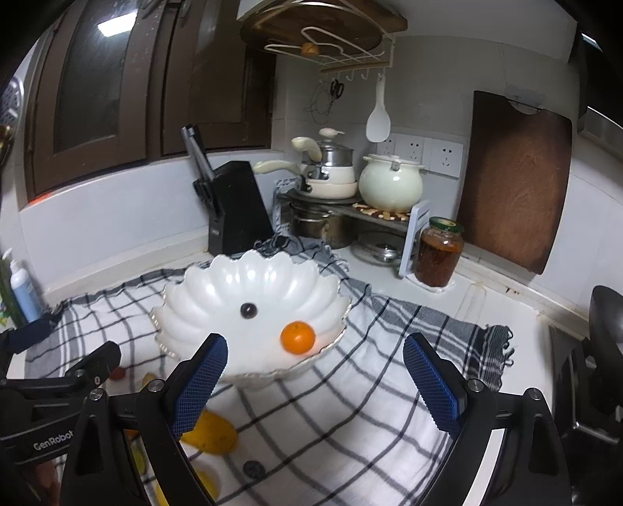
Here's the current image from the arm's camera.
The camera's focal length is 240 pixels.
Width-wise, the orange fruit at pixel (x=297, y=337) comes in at 1.8 inches.
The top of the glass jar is 5.7 inches above the counter.
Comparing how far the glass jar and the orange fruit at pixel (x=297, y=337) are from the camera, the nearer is the orange fruit.
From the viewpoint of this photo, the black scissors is 20.8 inches away.
